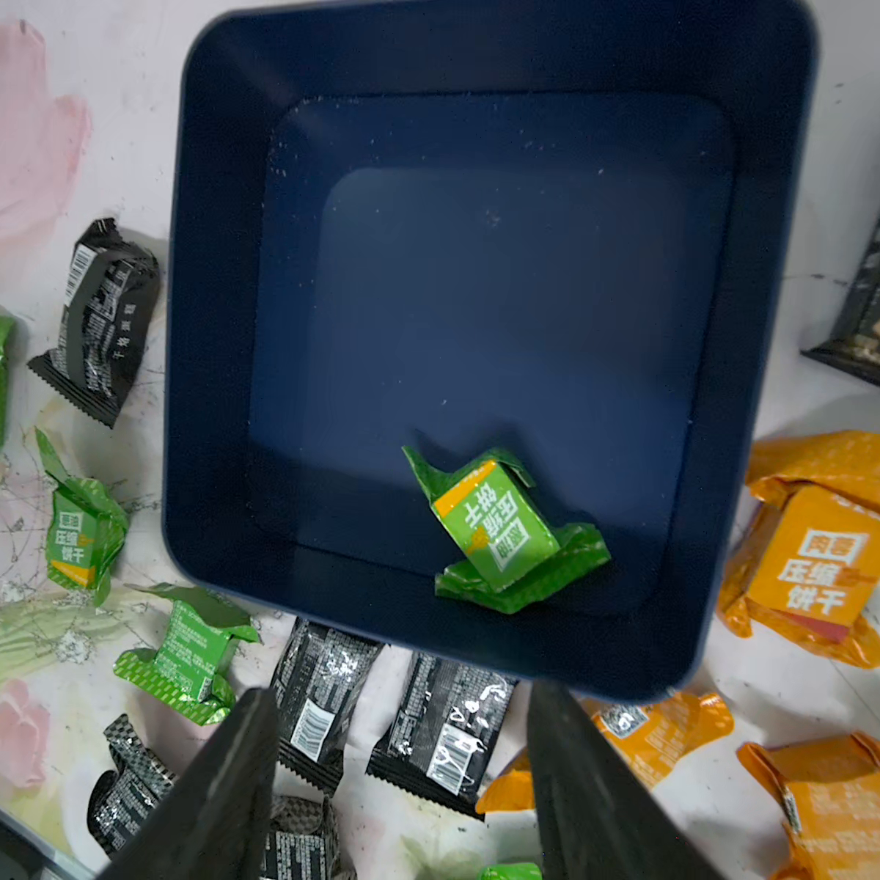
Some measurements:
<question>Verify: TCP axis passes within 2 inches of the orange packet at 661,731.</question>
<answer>no</answer>
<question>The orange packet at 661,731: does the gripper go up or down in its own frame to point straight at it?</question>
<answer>Go down.</answer>
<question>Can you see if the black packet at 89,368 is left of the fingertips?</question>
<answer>yes</answer>
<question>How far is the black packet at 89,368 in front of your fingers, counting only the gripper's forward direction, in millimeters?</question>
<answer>Roughly 157 millimeters.</answer>
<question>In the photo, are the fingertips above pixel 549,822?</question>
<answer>Yes.</answer>
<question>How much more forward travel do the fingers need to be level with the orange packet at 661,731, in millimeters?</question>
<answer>49 millimeters along the approach axis.</answer>
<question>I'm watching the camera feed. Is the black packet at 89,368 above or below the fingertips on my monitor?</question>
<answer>The black packet at 89,368 appears above the fingertips in the picture.</answer>
